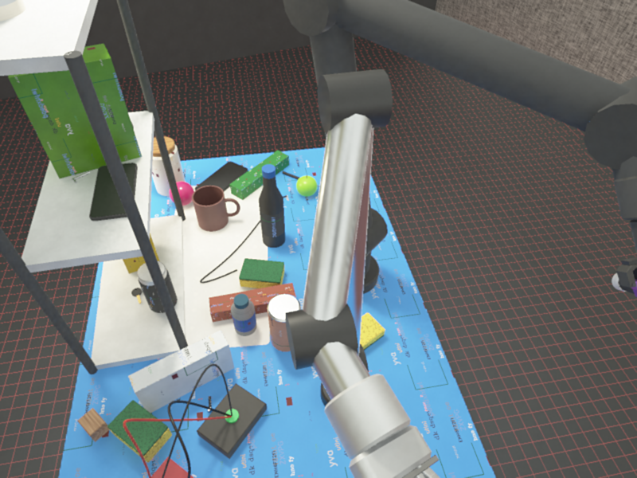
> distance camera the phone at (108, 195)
79.4 cm, roughly.
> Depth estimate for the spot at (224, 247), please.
Depth: 116.9 cm.
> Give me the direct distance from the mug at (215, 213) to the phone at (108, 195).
Around 38.5 cm, point to point.
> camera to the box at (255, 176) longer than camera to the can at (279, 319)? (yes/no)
Yes
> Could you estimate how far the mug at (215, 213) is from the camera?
Close to 116.4 cm.
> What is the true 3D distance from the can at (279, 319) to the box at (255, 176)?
roughly 55.2 cm
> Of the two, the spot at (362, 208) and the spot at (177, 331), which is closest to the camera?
It looks like the spot at (362, 208) is nearer.
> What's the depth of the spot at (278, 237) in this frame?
The depth is 114.8 cm.
